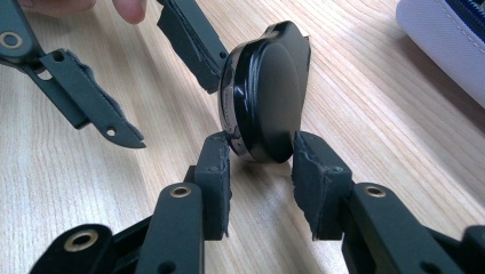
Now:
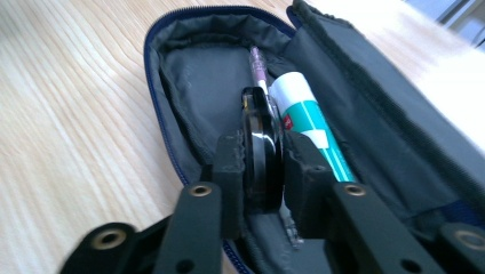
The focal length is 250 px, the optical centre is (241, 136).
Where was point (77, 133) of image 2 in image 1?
[338, 77]
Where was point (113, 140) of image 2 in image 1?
[378, 88]
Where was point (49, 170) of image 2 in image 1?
[325, 109]
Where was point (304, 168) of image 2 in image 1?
on the gripper
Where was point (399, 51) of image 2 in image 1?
out of view
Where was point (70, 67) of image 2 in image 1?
[307, 18]
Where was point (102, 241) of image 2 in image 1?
on the gripper
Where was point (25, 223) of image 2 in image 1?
hidden
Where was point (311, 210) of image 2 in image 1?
on the gripper
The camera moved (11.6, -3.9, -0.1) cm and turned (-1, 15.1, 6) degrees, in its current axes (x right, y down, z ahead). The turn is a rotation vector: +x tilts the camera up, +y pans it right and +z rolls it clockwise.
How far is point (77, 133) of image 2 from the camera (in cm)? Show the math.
Same point in image 1: (338, 77)
Lens distortion: small
With the camera's turn undone = (338, 77) rotated by (1, -15.1, -6) degrees = (262, 70)
Shift in x = 262 - 77 = 185 px
Pixels from centre = 262 - 241 = 21 px
Depth = (focal length · move right - pixels from centre · move ahead) / shift = (250 · 11.6 - 21 · (-0.1)) / 185 = (2900 - (-2.1)) / 185 = 2902.1 / 185 = 15.7 cm
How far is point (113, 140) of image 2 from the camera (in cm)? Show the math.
Same point in image 1: (378, 88)
Lens distortion: small
With the camera's turn undone = (378, 88) rotated by (1, -15.1, -6) degrees = (297, 79)
Shift in x = 297 - 113 = 184 px
Pixels from centre = 297 - 241 = 56 px
Depth = (focal length · move right - pixels from centre · move ahead) / shift = (250 · 11.6 - 56 · (-0.1)) / 184 = (2900 - (-5.6)) / 184 = 2905.6 / 184 = 15.8 cm
